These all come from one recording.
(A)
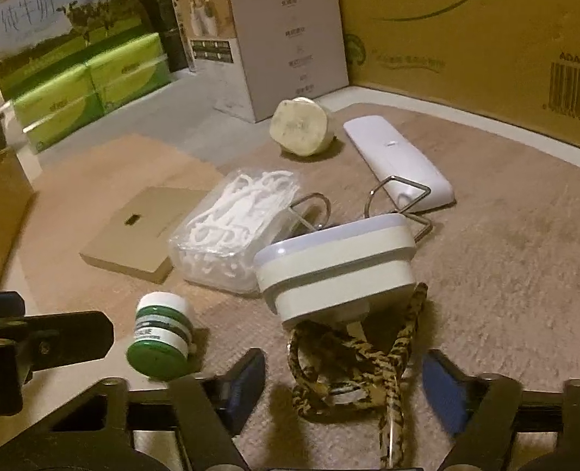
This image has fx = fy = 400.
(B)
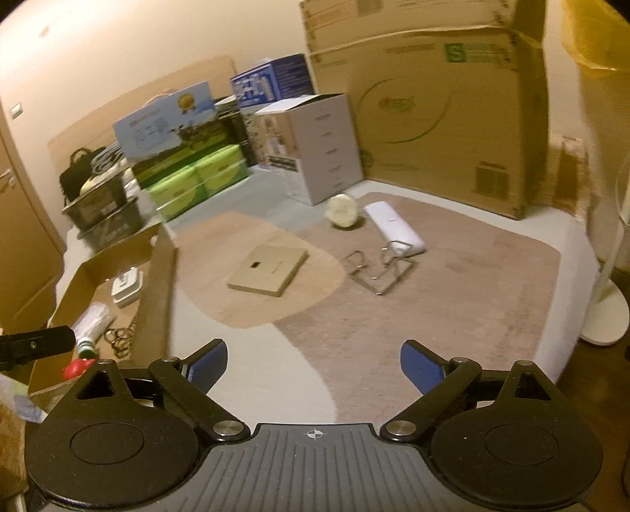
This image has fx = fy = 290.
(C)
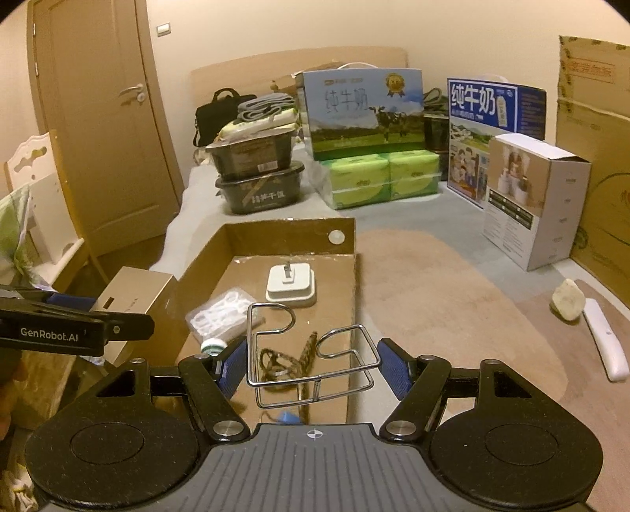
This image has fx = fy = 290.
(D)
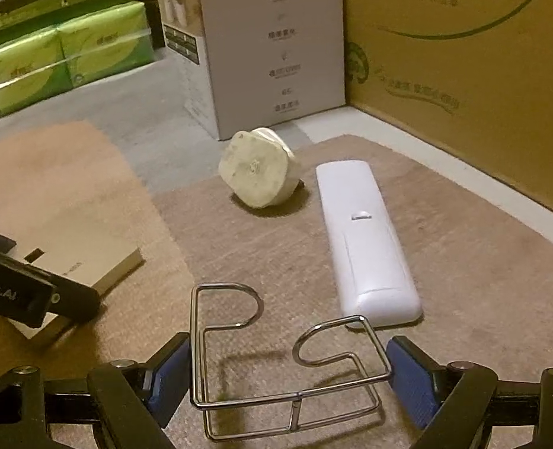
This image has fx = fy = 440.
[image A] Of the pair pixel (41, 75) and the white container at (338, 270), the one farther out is pixel (41, 75).
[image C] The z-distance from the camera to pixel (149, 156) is 1.50 m.
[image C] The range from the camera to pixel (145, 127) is 1.40 m.
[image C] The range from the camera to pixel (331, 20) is 1.27 m.
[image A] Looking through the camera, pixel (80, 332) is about 0.14 m away.
